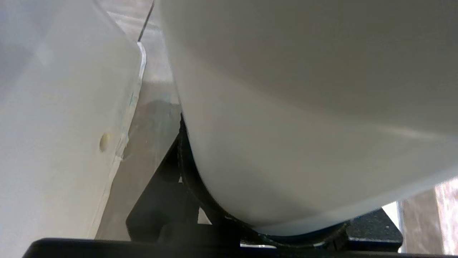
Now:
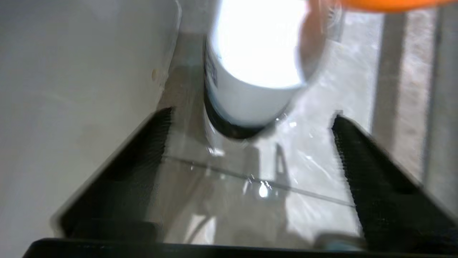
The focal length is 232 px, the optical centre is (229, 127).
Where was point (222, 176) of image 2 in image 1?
out of view
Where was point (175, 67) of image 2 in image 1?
[138, 127]
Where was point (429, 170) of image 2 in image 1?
out of view
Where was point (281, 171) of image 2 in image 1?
out of view
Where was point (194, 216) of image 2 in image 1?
out of view
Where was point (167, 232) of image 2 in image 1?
out of view
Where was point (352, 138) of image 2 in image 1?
on the gripper
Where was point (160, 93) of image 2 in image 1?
[116, 164]
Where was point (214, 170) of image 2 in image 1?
out of view
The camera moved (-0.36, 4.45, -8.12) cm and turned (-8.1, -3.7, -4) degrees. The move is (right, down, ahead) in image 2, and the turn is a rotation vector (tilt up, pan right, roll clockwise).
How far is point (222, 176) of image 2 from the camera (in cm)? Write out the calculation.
Match in image 1: out of view, so can't triangulate
Depth by eye ≈ 30.1 cm
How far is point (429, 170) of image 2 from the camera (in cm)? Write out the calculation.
Match in image 1: out of view, so can't triangulate
Depth by eye ≈ 27.6 cm
